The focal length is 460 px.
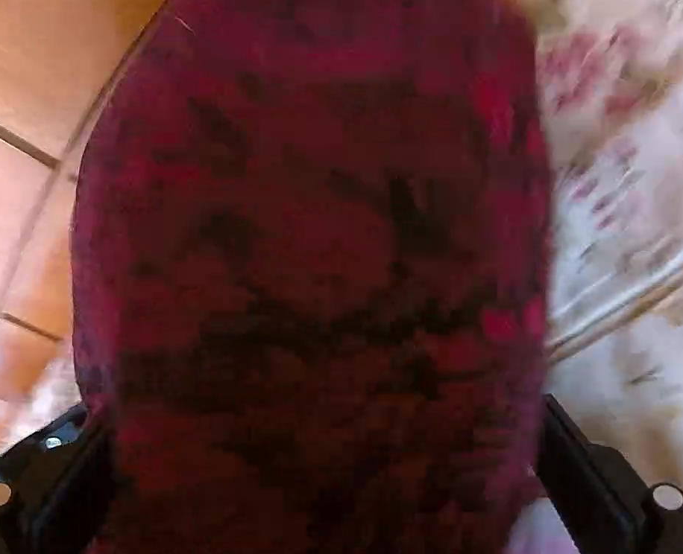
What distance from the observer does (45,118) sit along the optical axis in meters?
0.496

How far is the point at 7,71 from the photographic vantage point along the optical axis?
43.5 centimetres

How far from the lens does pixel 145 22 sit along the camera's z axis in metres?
0.442

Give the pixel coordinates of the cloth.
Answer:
[315, 249]

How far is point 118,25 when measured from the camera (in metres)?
0.437

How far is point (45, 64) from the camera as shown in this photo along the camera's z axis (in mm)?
445

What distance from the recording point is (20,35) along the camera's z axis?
407 mm

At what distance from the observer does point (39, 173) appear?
0.520 meters

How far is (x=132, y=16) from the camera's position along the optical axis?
433 millimetres
